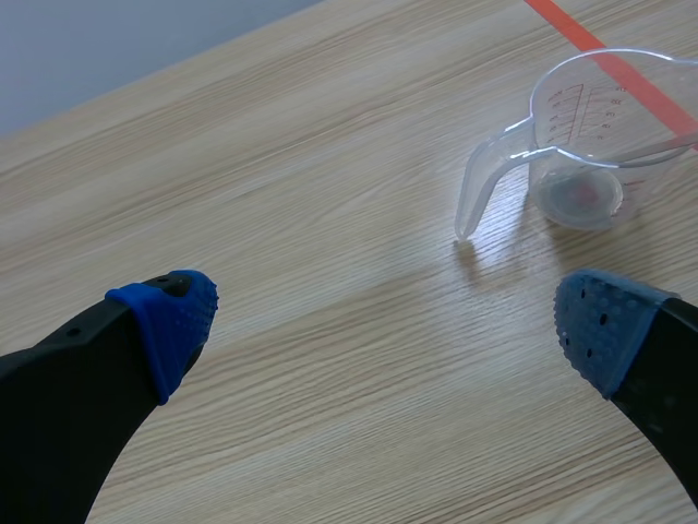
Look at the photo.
Question: Depth to point column 285, row 102, please. Report lengths in cm. Round it.
Answer: 44 cm

Question: am i right that point column 591, row 321 is further from camera than point column 15, row 123
Answer yes or no.
Answer: no

Question: Where along the depth axis is point column 460, row 338, counting from the camera (cm)? Round it.
Answer: 28 cm

Question: Find out if point column 455, row 338 is farther than 20 cm from the camera
Answer yes or no.
Answer: yes

Question: I'd like the distance from the camera to point column 142, row 449. Report lengths in cm. Round it.
Answer: 29 cm

Question: What's the depth of point column 446, row 159 in this frame (cm)? Round it.
Answer: 36 cm

